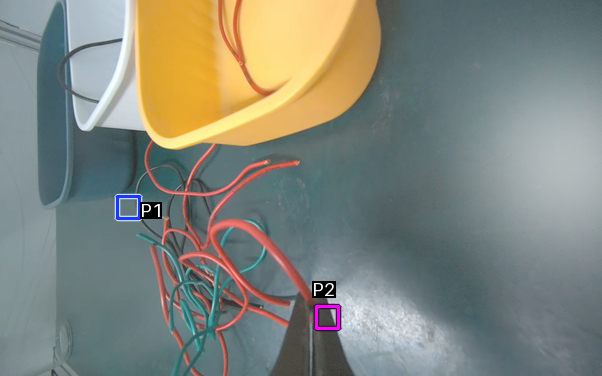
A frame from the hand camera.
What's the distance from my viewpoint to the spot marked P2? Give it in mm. Seen from the camera, the spot marked P2 lies at a depth of 74 millimeters.
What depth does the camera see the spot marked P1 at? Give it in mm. The range from the camera to the spot marked P1 is 305 millimeters.
